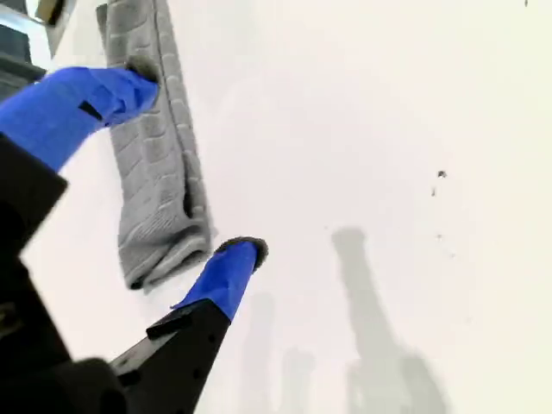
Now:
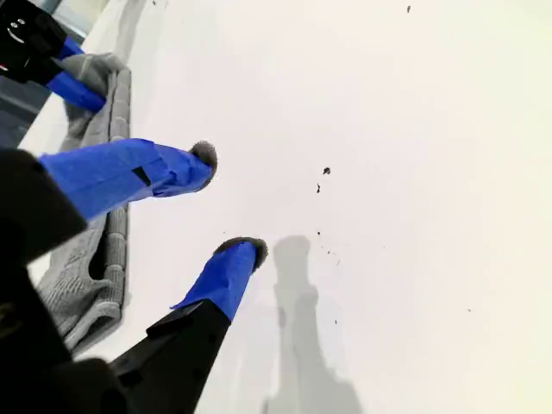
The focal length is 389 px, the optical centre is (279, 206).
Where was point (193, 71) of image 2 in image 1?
[259, 56]
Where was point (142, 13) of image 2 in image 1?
out of view
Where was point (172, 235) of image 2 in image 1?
[272, 229]
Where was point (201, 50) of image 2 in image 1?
[264, 33]
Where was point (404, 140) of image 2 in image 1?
[533, 158]
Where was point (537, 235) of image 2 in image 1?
out of view
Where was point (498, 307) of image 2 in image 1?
out of view
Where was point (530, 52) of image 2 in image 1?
out of view
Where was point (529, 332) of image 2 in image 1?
out of view
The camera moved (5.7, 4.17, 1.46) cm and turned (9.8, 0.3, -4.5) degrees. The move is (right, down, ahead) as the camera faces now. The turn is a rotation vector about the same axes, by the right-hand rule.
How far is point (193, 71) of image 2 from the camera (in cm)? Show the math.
In image 1: (259, 56)
Lens distortion: small
Corrected for the turn = (259, 56) rotated by (-9.8, -0.3, 4.5) degrees = (267, 127)
Shift in x = 267 - 193 = 74 px
Pixels from centre = 267 - 279 = -12 px
Depth = (focal length × move right - pixels from centre × move ahead) / shift = (389 × 5.7 - (-12) × 1.46) / 74 = (2217.3 - (-17.52)) / 74 = 2234.82 / 74 = 30.2 cm
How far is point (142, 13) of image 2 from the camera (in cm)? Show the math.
In image 1: out of view, so can't triangulate
Depth ≈ 46.0 cm
